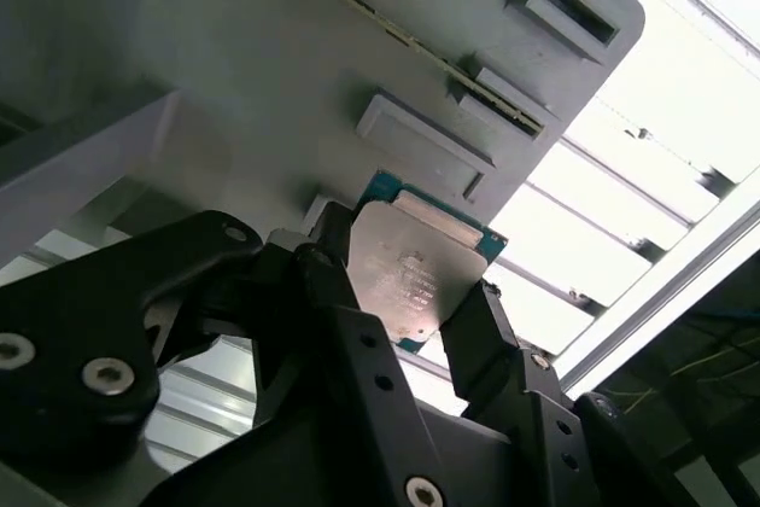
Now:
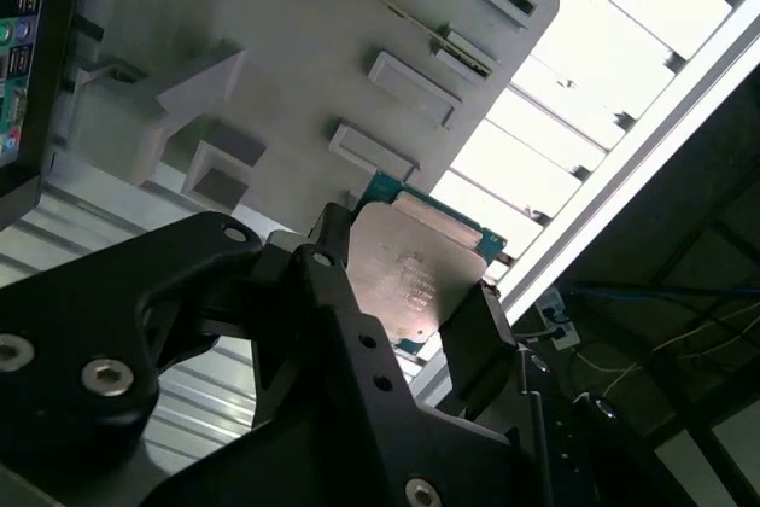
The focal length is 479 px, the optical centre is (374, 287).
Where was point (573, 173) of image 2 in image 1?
[638, 249]
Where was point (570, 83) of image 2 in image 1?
[643, 133]
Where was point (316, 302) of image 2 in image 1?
on the gripper
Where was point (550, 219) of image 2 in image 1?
[605, 308]
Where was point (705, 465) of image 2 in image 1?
[725, 496]
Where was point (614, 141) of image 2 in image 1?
[703, 212]
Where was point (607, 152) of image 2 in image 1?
[691, 226]
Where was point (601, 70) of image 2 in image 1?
[692, 117]
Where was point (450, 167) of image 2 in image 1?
hidden
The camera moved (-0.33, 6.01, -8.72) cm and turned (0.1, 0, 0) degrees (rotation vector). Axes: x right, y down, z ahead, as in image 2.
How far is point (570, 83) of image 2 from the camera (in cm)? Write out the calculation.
In image 1: (643, 133)
Lens distortion: small
With the camera's turn undone = (643, 133) rotated by (-0.1, 0, 0) degrees = (643, 134)
Parallax in x = 643 - 570 = 73 px
Pixels from centre = 643 - 374 = 269 px
Depth = (focal length * move right - pixels from centre * move ahead) / parallax = (479 * (-0.33) - 269 * (-8.72)) / 73 = (-158.07 - (-2345.68)) / 73 = 2187.61 / 73 = 30.0 cm
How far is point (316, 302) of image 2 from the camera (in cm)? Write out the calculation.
In image 1: it moves with the camera, so can't triangulate
Estimated depth ~ 9.1 cm
